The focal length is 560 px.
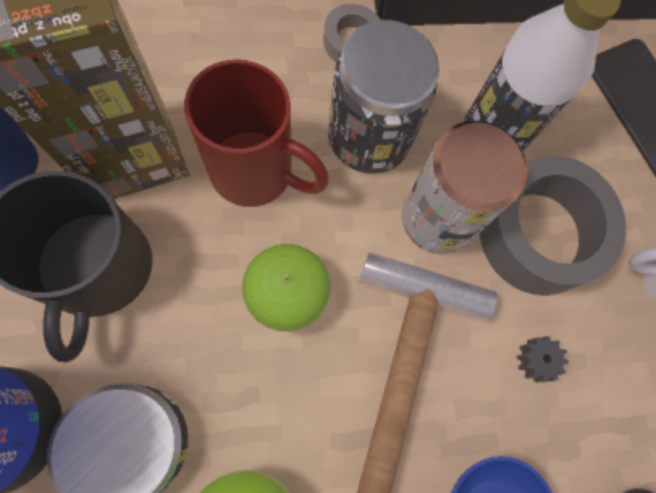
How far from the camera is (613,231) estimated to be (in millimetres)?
435

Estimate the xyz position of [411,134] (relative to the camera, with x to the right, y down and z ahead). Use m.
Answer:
(0.066, -0.086, 0.427)

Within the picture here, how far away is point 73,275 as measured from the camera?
44.8cm

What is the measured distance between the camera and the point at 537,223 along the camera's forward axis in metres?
0.485

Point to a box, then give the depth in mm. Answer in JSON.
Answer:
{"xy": [55, 49], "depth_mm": 291}

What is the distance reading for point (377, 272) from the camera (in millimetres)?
439

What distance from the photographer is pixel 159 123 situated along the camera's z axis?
38.6cm

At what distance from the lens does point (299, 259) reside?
1.332ft

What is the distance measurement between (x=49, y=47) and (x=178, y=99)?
210 millimetres

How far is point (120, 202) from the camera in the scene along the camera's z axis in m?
0.469

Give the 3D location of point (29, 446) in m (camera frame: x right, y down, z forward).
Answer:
(-0.187, 0.128, 0.375)

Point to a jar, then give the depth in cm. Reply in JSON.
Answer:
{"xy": [380, 96], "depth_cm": 37.7}

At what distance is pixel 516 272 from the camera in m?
0.441

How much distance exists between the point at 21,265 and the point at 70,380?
0.295 ft

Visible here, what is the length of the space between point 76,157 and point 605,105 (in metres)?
0.462

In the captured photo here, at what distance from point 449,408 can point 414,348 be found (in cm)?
6.2
